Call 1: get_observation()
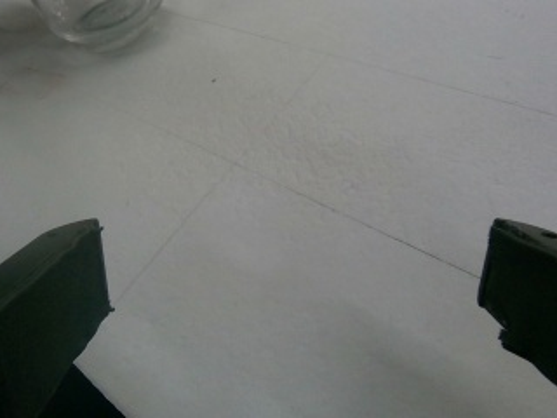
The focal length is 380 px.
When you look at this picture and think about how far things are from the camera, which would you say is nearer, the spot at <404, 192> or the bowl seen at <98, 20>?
the spot at <404, 192>
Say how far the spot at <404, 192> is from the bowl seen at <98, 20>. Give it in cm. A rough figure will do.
approximately 24 centimetres
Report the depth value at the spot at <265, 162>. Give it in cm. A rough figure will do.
approximately 19 centimetres
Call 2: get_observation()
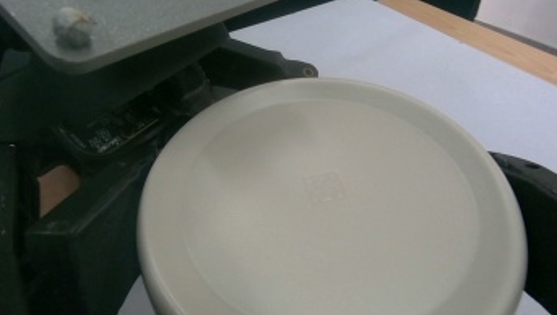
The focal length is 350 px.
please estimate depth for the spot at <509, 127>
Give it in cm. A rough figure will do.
approximately 33 centimetres
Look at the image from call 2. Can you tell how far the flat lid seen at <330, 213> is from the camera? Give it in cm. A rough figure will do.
approximately 7 centimetres
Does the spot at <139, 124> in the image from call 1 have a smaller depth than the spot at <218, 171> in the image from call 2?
no
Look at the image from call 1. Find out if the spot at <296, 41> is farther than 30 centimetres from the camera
no
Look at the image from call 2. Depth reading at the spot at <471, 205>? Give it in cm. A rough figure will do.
approximately 7 centimetres
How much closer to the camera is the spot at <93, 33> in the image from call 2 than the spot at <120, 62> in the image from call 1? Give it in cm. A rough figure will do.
19 centimetres
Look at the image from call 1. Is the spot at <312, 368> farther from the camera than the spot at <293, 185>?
no
